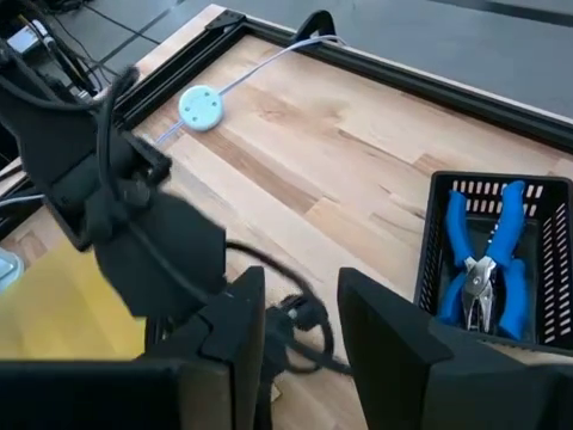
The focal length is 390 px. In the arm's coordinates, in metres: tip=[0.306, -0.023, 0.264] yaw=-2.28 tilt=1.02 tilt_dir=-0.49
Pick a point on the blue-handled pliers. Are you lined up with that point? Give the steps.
Blue-handled pliers: pixel (468, 299)
Going straight down, the gripper lands at: (386, 425)
Offset right in the image ≈ 0.085 m
Offset up in the image ≈ 0.088 m
Image right, in the arm's axes = (cos(yaw), sin(yaw)) = (cos(-2.28), sin(-2.28)) = (-0.651, -0.759)
Image up, in the arm's axes = (-sin(yaw), cos(yaw)) = (0.759, -0.651)
Move = offset right × image right + offset up × image up = 0.085 × (-0.651, -0.759) + 0.088 × (0.759, -0.651) = (0.011, -0.122) m
Target = tip + move = (0.306, -0.023) + (0.011, -0.122) = (0.317, -0.145) m
Length of the move = √(0.011² + (-0.122)²) = 0.122 m
Lined up (within 0.02 m)? 0.122 ≥ 0.02, so no
